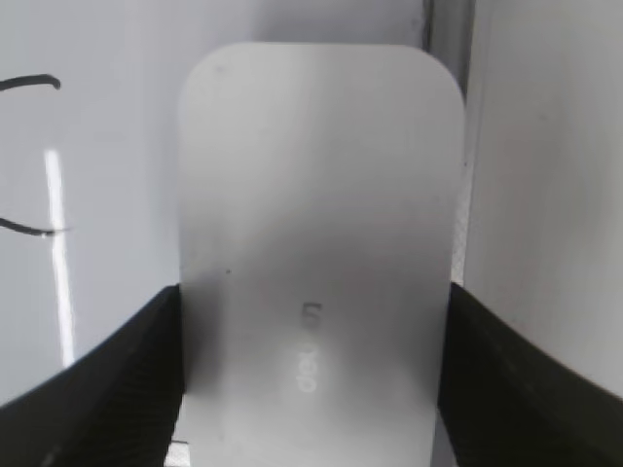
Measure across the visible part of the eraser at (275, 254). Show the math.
Physical span ≈ 5.8 cm
Endpoints: (180, 254), (450, 254)
Span in the image = 450 - 180 = 270 px
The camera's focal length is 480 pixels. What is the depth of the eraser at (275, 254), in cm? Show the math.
Distance from the camera = focal length × physical span / span in the image = 480 × 5.8 / 270 = 10.3 cm
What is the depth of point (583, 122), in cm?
15.4
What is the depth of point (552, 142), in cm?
15.6
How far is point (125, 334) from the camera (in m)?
0.092
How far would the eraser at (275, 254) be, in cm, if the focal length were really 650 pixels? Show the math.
Distance from the camera = focal length × physical span / span in the image = 650 × 5.8 / 270 = 14.0 cm
